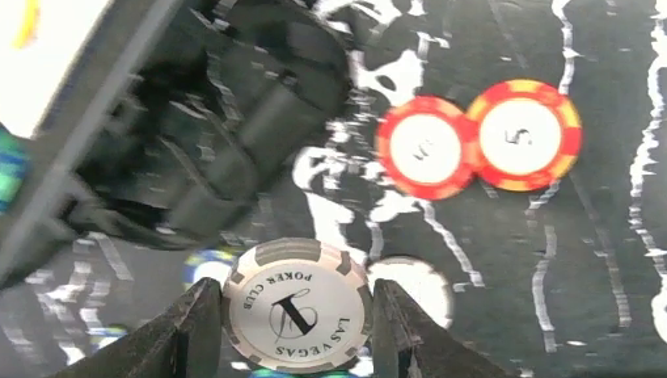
From where this photo was taken, how far away is the point at column 135, row 163?
[1] 5.3 inches
[2] 19.9 inches
[3] 10.2 inches
Answer: 3
What's the 3D distance the point at column 287, row 219 to the point at column 497, row 273?
[1] 3.7 inches
[2] 2.1 inches
[3] 6.5 inches
[4] 1.2 inches
Answer: 1
i need the depth for the point at column 287, row 219
[1] 5.3 inches
[2] 10.1 inches
Answer: 2
Which is farther from the spot the photo was taken from, the point at column 497, row 273 or the point at column 226, row 318?
[1] the point at column 497, row 273
[2] the point at column 226, row 318
Answer: 1
distance camera the point at column 637, row 167
[1] 2.0 inches
[2] 7.6 inches
[3] 3.9 inches
Answer: 2
